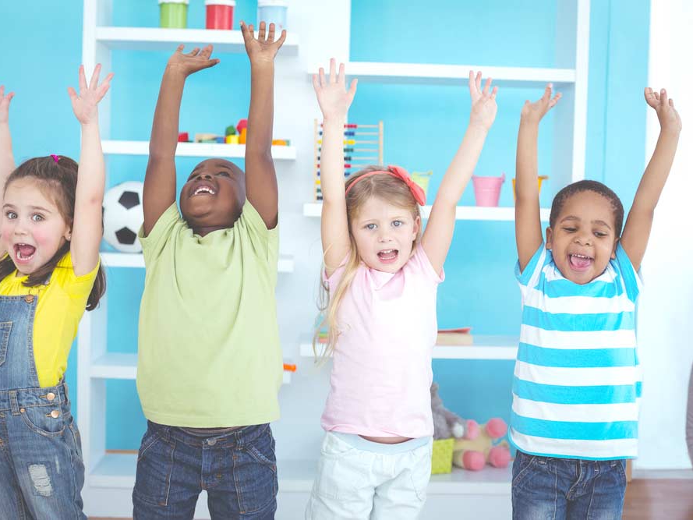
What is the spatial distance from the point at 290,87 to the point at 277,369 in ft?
4.20

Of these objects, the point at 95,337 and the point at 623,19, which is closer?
the point at 95,337

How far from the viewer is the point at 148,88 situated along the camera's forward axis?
298cm

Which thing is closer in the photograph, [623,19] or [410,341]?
[410,341]

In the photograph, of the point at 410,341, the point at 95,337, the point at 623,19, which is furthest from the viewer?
the point at 623,19

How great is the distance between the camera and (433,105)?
3.05m

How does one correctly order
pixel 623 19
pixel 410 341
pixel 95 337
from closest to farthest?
pixel 410 341, pixel 95 337, pixel 623 19

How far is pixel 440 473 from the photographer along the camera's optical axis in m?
2.64

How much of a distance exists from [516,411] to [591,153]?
1.70 meters

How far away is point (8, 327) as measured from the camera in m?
1.67

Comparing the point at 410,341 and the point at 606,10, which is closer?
the point at 410,341

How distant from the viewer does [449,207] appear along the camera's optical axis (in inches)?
68.5

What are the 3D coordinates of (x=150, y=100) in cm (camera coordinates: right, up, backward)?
(-76, 62, -298)

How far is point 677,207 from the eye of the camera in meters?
3.09

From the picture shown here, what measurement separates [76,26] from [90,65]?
58 cm

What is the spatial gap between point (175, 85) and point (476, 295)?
5.73 ft

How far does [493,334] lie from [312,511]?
1.59 meters

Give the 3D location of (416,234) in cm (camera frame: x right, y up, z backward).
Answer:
(16, 6, -181)

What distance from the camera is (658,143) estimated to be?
1.80 metres

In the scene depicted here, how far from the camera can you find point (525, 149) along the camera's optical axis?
1.82 m

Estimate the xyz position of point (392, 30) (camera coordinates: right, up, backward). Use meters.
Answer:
(0.18, 0.90, -3.03)

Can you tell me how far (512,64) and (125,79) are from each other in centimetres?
152

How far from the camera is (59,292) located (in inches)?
67.1
